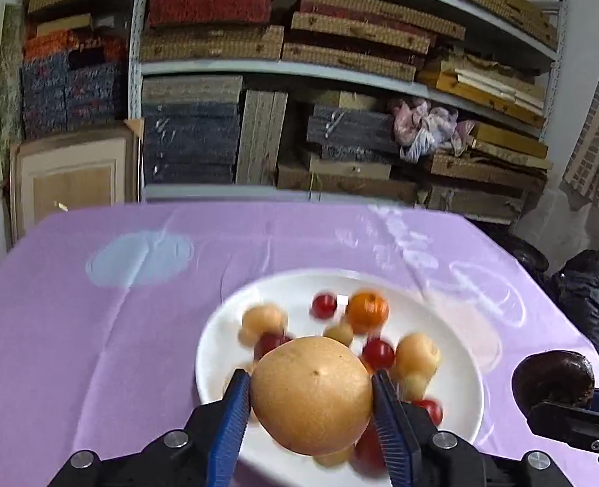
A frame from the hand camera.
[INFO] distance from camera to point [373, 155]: 133.3 cm
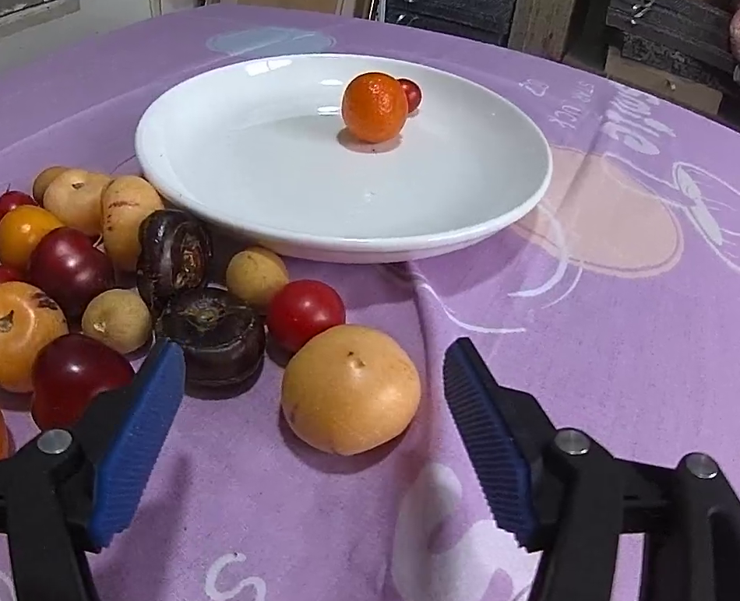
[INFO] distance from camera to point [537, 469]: 7.6 cm
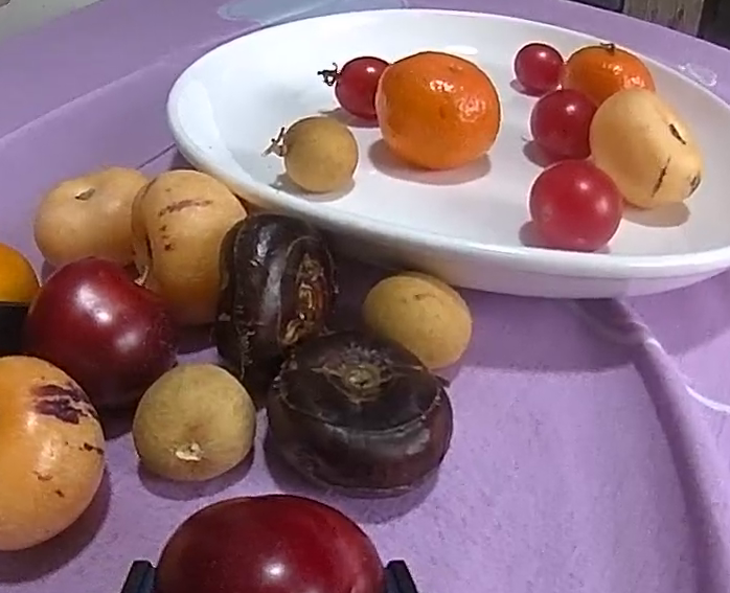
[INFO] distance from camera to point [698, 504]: 13.5 cm
